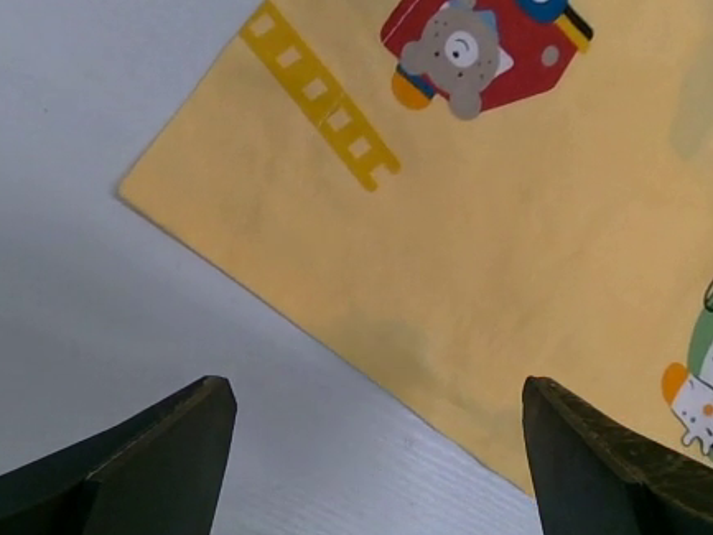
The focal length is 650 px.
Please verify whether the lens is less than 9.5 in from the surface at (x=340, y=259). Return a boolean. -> true
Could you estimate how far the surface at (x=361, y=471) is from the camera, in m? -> The camera is 0.19 m from the surface at (x=361, y=471).
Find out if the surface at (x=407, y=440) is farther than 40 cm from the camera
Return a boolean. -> false
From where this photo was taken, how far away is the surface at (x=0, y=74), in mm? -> 175 mm.
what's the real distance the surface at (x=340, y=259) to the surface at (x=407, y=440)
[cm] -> roughly 6 cm
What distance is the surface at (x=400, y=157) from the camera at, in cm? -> About 19 cm from the camera.
